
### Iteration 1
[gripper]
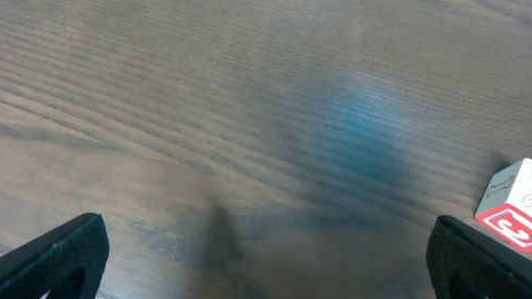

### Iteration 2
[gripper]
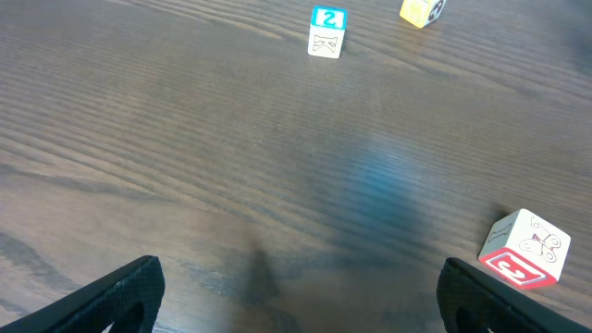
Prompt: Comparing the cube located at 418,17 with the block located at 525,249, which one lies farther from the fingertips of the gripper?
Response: the cube

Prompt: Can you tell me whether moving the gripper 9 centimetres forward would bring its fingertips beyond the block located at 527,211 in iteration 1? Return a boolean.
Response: true

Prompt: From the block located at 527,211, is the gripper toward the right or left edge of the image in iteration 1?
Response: left

